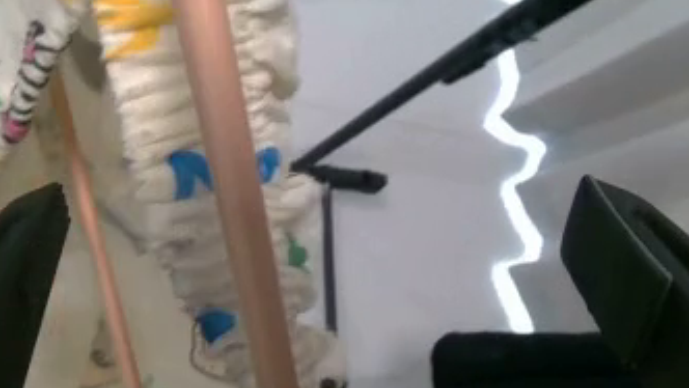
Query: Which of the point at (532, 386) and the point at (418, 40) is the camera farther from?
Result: the point at (418, 40)
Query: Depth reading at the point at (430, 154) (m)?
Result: 1.40 m
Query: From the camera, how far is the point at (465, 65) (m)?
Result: 0.86 m
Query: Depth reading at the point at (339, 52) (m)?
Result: 1.36 m
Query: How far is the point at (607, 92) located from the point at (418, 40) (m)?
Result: 0.39 m
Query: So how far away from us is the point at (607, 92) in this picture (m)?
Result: 1.28 m
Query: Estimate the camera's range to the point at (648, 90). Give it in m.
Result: 1.21 m
